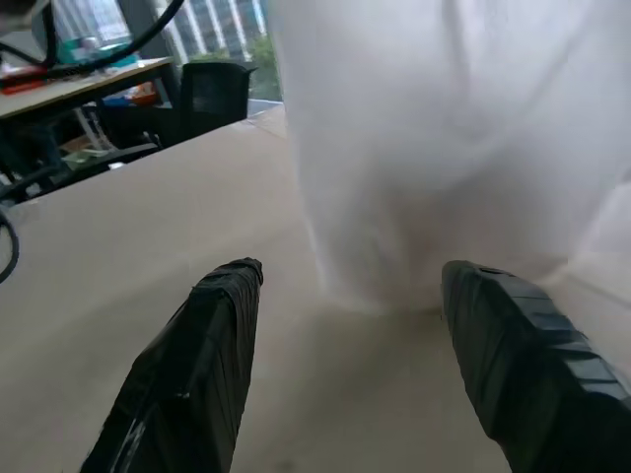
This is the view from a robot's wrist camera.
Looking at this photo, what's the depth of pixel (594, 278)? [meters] Its depth is about 0.227 meters.
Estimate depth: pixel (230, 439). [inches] About 2.8 inches from the camera.
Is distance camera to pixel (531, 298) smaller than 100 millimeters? Yep.
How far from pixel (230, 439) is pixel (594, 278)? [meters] Around 0.240 meters.
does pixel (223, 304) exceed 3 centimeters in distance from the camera Yep.
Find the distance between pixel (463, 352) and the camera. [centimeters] About 8.3 centimeters from the camera.
